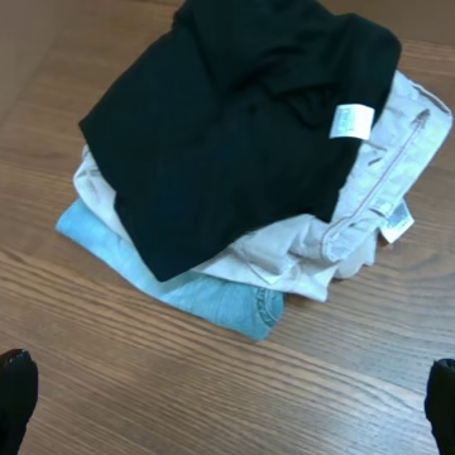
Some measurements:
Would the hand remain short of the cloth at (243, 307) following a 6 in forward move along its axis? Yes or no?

Yes

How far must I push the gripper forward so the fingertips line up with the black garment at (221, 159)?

9.0 in along the approach axis.

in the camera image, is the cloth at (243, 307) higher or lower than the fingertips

In the camera image, the cloth at (243, 307) appears higher than the fingertips.

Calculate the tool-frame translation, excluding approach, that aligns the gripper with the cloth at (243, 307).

It's 0.3 in to the right and 5.0 in down in the gripper's frame.

